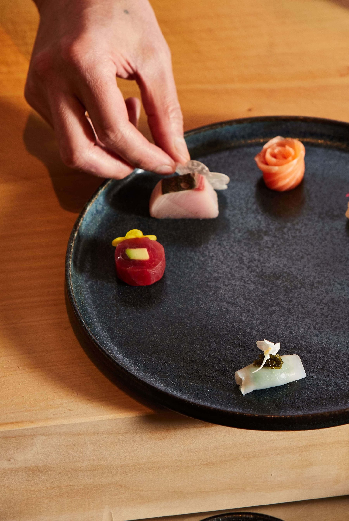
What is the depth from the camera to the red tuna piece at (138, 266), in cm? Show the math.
Edge pixels: (115, 261), (165, 261)
Physical size across the view ≈ 3.2 cm
Apparent size = 165 - 115 = 50 px
Focal length ≈ 1300 px
Depth = focal length × physical size / apparent size = 1300 × 3.2 / 50 = 83.2 cm
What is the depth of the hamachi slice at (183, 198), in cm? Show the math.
Edge pixels: (150, 199), (217, 199)
Physical size across the view ≈ 4.5 cm
Apparent size = 217 - 150 = 67 px
Depth = focal length × physical size / apparent size = 1300 × 4.5 / 67 = 87.3 cm
